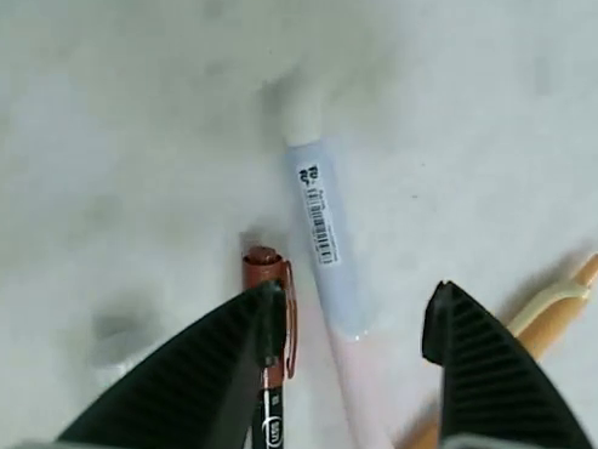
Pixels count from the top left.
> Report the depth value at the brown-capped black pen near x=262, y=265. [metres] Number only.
0.182
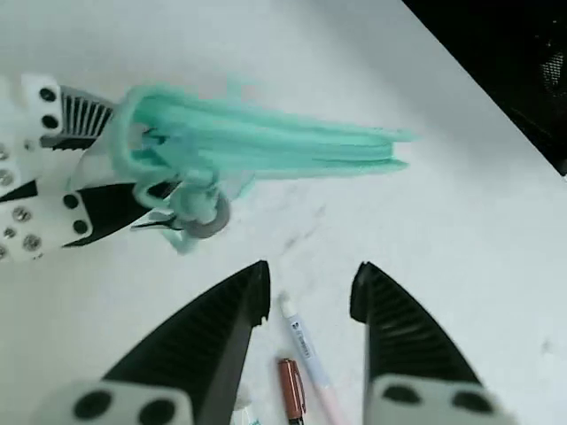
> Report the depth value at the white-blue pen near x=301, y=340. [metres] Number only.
0.345
